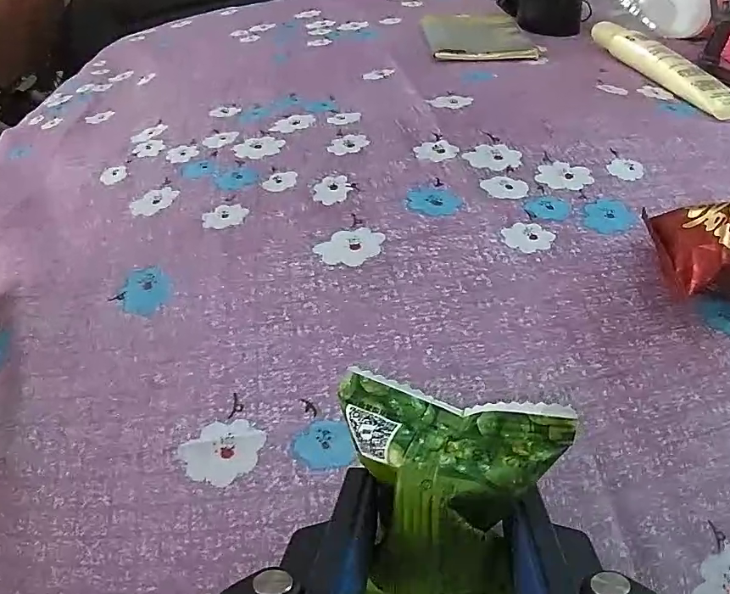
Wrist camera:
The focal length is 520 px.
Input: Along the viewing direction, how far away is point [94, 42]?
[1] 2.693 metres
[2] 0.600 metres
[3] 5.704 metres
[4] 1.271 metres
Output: 4
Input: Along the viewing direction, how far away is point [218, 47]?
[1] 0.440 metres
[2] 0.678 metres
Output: 1
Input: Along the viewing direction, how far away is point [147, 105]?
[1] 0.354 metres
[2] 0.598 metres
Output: 1
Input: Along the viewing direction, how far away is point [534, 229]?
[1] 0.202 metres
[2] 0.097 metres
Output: 1
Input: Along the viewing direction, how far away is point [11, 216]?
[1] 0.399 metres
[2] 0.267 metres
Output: 2
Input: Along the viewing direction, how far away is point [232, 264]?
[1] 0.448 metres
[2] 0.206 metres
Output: 2
